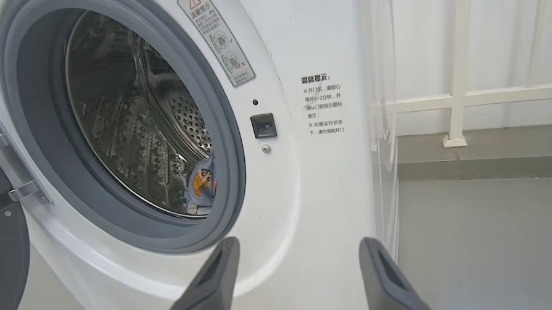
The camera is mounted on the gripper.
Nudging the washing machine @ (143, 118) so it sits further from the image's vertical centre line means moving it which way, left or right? left
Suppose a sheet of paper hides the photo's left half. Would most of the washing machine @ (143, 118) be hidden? yes
